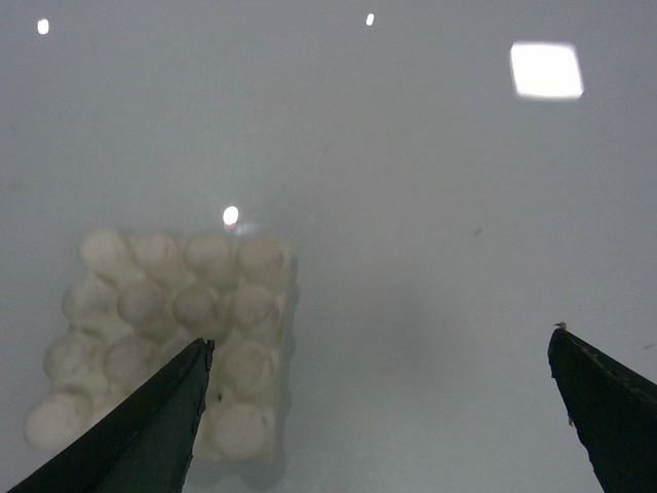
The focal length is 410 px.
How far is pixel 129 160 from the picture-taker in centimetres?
31.9

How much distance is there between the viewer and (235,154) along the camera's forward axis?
0.32m

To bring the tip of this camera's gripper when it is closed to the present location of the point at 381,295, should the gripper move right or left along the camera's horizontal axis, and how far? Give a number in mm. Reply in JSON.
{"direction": "right", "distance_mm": 27}

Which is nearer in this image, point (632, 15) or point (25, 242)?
point (25, 242)

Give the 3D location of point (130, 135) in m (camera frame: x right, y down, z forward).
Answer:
(-0.160, -0.094, 0.329)

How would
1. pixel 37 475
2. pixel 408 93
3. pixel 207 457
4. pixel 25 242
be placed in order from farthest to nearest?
pixel 408 93, pixel 25 242, pixel 207 457, pixel 37 475

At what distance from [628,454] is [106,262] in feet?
0.85

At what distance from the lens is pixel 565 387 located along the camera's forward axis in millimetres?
94

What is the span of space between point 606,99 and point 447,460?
32.1cm

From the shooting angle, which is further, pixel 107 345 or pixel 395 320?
pixel 395 320

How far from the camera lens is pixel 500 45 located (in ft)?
1.21

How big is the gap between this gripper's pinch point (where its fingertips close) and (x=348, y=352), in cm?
16.3

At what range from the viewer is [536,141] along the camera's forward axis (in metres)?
0.33

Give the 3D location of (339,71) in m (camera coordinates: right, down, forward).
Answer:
(0.009, -0.158, 0.357)

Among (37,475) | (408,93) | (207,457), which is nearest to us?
(37,475)

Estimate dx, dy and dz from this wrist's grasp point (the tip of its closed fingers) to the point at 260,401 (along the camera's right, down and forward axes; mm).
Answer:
(-45, 59, 122)

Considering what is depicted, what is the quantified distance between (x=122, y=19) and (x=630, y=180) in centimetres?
46.7

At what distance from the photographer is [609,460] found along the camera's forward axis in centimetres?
8.1

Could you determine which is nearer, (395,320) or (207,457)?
(207,457)

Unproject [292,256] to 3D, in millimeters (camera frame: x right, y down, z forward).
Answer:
(-26, 3, 285)

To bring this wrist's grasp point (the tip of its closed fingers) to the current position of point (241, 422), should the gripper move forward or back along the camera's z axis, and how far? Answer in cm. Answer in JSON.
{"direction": "forward", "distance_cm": 11.5}

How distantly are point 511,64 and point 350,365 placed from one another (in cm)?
29.9

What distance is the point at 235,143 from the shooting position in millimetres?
325

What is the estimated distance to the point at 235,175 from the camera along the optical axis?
313mm

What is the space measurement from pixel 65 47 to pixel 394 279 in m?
0.36

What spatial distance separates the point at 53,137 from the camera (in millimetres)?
328

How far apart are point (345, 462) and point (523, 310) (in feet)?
0.49
